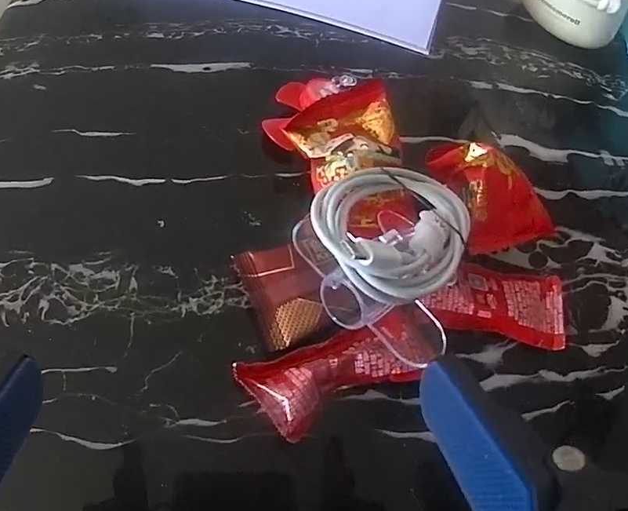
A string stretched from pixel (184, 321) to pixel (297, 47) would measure 185mm.
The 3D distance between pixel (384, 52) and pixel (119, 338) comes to 231mm.
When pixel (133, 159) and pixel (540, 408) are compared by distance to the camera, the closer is pixel (540, 408).
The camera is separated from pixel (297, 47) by 277mm.
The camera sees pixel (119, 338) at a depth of 176mm.
